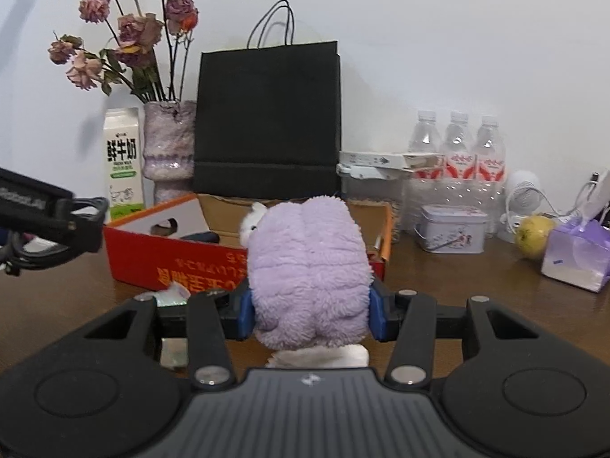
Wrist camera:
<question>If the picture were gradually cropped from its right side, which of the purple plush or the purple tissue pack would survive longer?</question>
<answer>The purple plush</answer>
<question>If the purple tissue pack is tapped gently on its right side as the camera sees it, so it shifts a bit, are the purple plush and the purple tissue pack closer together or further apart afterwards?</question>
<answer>Closer together</answer>
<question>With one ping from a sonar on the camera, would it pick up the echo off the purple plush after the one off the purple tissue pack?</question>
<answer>No</answer>
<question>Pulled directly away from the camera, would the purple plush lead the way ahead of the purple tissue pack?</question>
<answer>No</answer>
